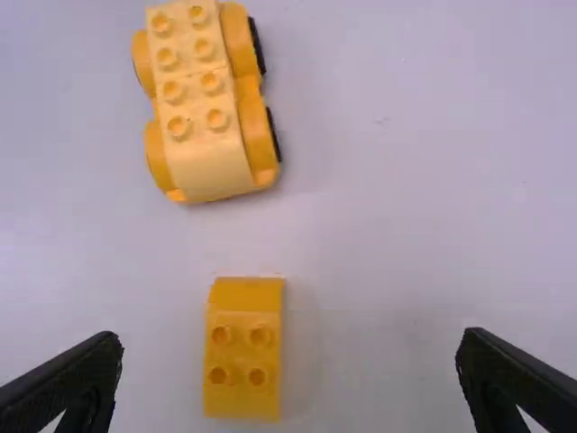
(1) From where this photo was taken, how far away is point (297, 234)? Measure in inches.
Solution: 6.8 in
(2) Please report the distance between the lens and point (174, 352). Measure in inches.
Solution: 6.7 in
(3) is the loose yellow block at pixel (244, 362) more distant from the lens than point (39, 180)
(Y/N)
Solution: N
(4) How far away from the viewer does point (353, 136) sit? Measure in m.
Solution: 0.179 m
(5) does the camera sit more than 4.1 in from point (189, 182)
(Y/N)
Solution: Y
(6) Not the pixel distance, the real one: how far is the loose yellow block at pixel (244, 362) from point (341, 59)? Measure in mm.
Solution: 156 mm
